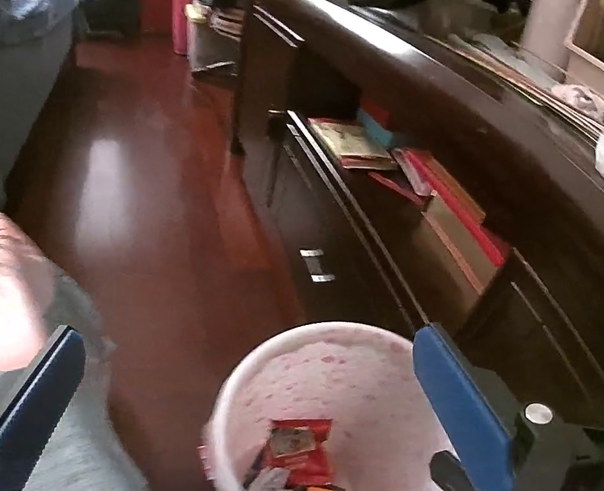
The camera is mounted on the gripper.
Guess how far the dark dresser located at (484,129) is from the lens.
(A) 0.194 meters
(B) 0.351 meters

B

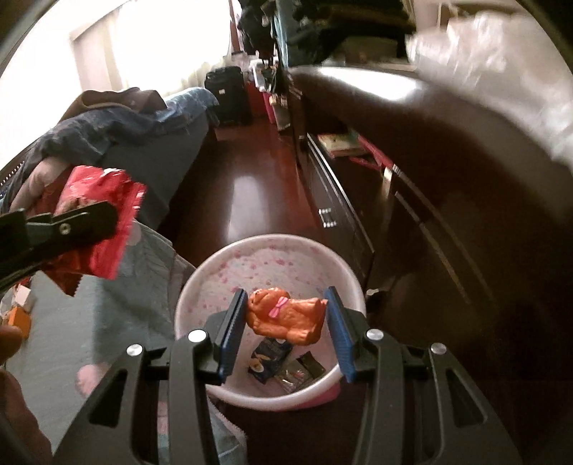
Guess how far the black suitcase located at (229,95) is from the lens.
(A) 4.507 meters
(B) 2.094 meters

B

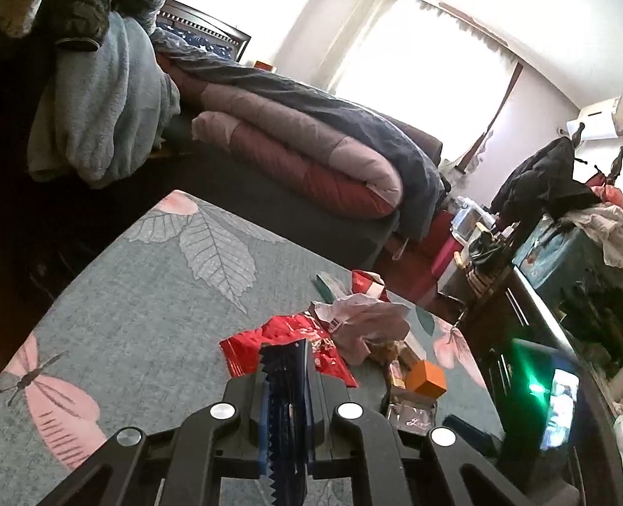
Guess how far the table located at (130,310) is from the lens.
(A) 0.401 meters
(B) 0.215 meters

B

